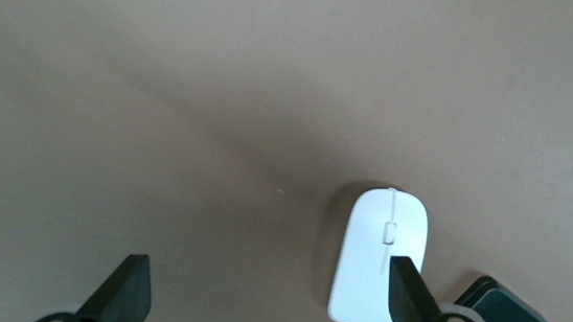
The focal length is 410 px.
To get my fingers lined up with the white mouse at column 387, row 227, which way and how far do I move sideways? Measure in mm.
It's 76 mm right.

Along the line the hand is pointing, how far ahead of the fingertips does the white mouse at column 387, row 227 lie? Measure in mm.
124 mm forward.

